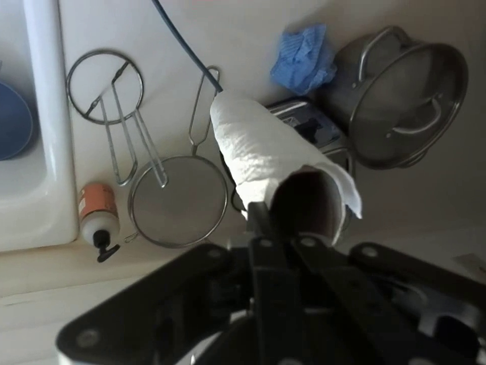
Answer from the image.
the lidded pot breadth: 0.246 m.
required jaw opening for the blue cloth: 0.112 m.
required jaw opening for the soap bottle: 0.064 m.
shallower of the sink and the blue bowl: The sink.
